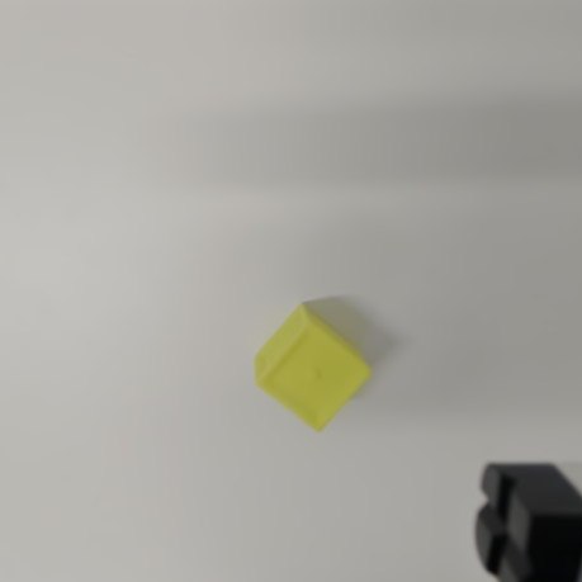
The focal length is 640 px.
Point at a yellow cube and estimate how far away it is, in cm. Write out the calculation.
Position in the image: (306, 367)
Edge pixels: (272, 337), (345, 402)
Apparent size = √((345 − 272)² + (402 − 337)²) = 98 px
Actual size ≈ 6.6 cm
Distance = focal length × actual size ÷ apparent size = 640 × 6.6 ÷ 98 = 43.1 cm
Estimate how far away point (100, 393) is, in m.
0.47
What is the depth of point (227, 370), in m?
0.47
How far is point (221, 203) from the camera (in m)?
0.44
